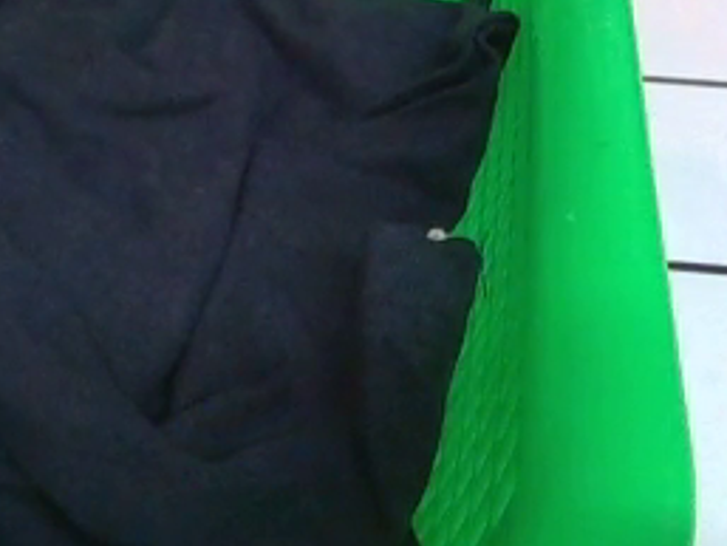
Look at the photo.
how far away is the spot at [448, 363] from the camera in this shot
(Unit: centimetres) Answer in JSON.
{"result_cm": 19.7}
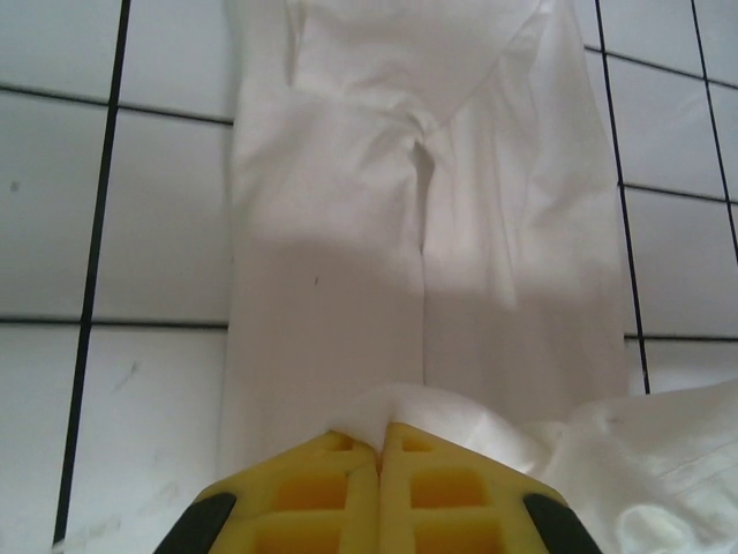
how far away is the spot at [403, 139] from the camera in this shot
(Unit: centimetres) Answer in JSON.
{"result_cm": 25.2}
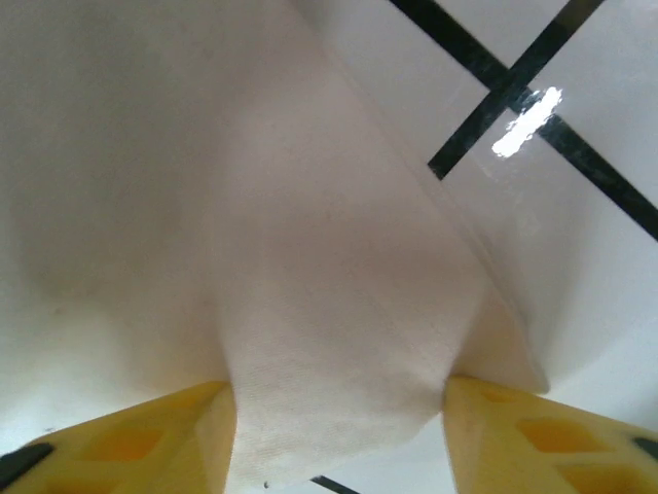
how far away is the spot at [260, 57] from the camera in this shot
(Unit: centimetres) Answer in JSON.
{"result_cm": 6.3}
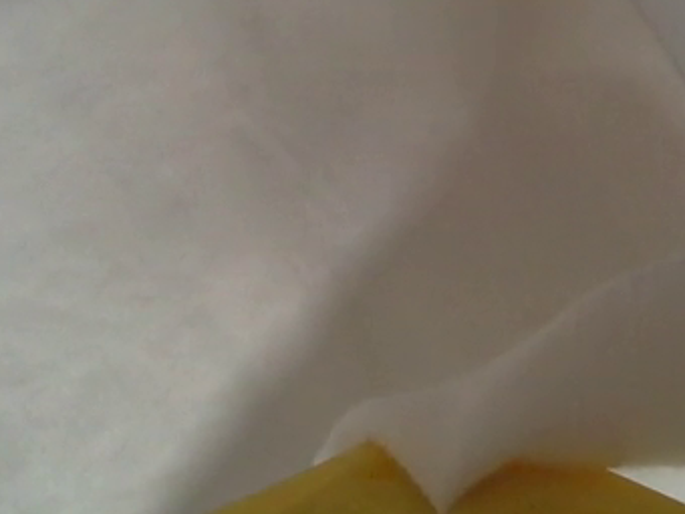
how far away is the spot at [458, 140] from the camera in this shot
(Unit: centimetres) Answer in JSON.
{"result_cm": 12.9}
